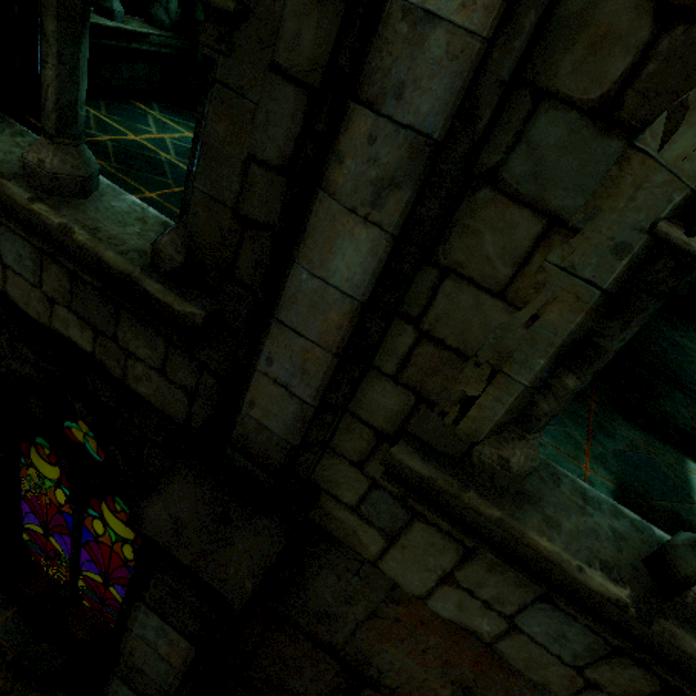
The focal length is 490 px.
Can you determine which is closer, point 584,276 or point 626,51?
point 626,51

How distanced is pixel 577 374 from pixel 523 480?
62 cm

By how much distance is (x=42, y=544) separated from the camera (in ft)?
20.6

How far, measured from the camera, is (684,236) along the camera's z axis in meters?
1.64

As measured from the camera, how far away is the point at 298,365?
2.28m

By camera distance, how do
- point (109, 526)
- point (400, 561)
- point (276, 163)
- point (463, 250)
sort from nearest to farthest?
1. point (463, 250)
2. point (276, 163)
3. point (400, 561)
4. point (109, 526)

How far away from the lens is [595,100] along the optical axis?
1636 millimetres

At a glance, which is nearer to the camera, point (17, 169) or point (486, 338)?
point (486, 338)

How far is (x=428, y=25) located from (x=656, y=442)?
539cm

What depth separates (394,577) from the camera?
2.71 meters

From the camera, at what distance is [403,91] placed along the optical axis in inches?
67.3

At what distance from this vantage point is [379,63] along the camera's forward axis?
171cm

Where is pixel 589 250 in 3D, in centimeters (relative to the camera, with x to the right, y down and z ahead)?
(81, -31, 177)

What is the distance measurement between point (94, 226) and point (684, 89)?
2578mm

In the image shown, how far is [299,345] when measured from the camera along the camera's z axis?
2.23 m

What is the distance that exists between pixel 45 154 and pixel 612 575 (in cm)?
347

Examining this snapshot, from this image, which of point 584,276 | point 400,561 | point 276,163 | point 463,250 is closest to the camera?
point 584,276

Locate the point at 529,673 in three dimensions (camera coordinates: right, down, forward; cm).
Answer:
(99, 179, 256)

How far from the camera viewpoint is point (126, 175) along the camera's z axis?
565 centimetres

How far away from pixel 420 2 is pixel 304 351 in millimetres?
1281

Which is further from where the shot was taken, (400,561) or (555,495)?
(400,561)

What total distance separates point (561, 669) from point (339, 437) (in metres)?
1.67

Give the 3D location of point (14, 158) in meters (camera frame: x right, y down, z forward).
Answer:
(-1.98, -1.10, 2.91)
